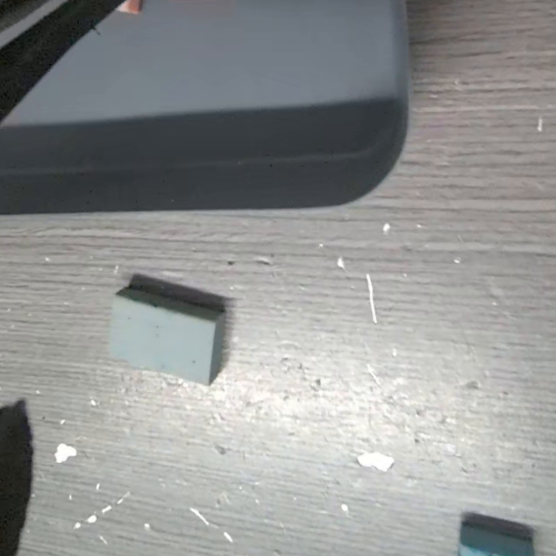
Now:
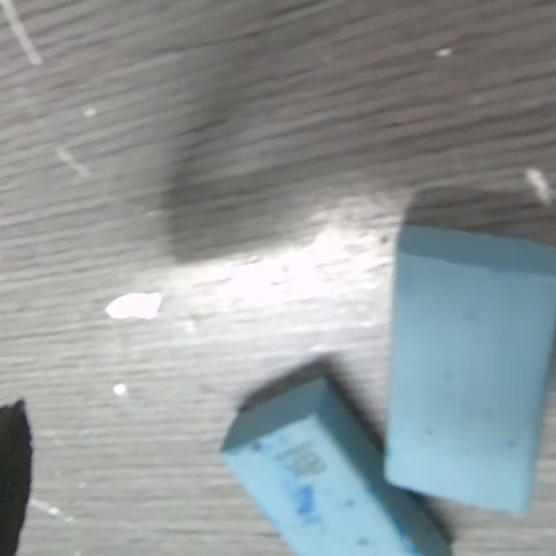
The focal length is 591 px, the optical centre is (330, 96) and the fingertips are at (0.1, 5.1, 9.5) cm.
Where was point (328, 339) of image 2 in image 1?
[487, 510]
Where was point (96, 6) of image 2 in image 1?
[419, 308]
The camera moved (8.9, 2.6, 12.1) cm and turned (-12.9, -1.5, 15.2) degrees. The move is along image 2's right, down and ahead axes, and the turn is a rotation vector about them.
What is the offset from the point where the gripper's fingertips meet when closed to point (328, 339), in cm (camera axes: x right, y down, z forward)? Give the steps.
Same point in image 1: (487, 510)
Lens distortion: small
Without the rotation = (487, 510) rotated by (12.9, 1.5, -15.2) degrees = (562, 291)
Disparity in x = 562 - 328 = 234 px
Pixels from centre = 562 - 330 = 232 px
Depth = (focal length · move right - pixels from centre · move ahead) / disparity = (591 · 8.9 - 232 · 12.1) / 234 = (5259.9 - 2807.2) / 234 = 2452.7 / 234 = 10.5 cm
Right of the camera ≈ 0.0 cm
Down from the camera ≈ 4.0 cm
From the fingertips = (right, down, depth) - fingertips = (0.0, 4.0, 10.5) - (0.1, 5.1, 9.5) = (-0.1, -1.1, 1.0) cm
Between the fingers? maybe
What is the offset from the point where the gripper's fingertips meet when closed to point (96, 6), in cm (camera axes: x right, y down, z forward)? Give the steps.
Same point in image 1: (419, 308)
Lens distortion: small
Without the rotation = (419, 308) rotated by (12.9, 1.5, -15.2) degrees = (463, 138)
Disparity in x = 463 - 96 = 367 px
Pixels from centre = 463 - 330 = 133 px
Depth = (focal length · move right - pixels from centre · move ahead) / disparity = (591 · 8.9 - 133 · 12.1) / 367 = (5259.9 - 1609.3) / 367 = 3650.6 / 367 = 9.9 cm
Right of the camera = (x - centre x) · depth / focal length = (96 - 330) · 9.9 / 591 = -3.9 cm
Down from the camera = (y - centre y) · depth / focal length = (6 - 96) · 9.9 / 591 = -1.5 cm
From the fingertips = (right, down, depth) - fingertips = (-3.9, -1.5, 9.9) - (0.1, 5.1, 9.5) = (-4.0, -6.6, 0.4) cm
Between the fingers? no
